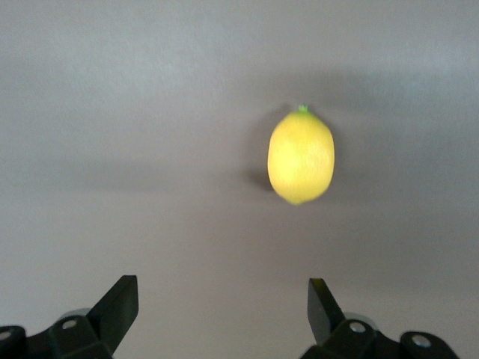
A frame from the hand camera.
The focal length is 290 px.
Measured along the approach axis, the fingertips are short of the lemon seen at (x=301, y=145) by 4.0 in.
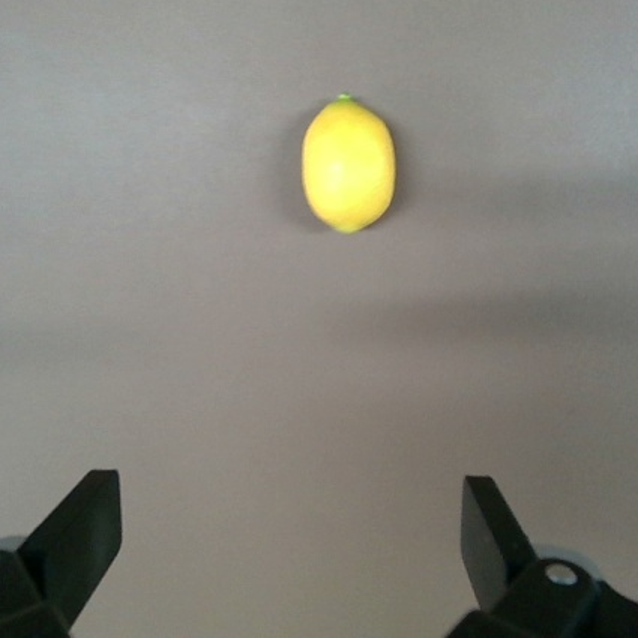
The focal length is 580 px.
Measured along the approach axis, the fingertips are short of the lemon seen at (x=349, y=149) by 8.8 in.
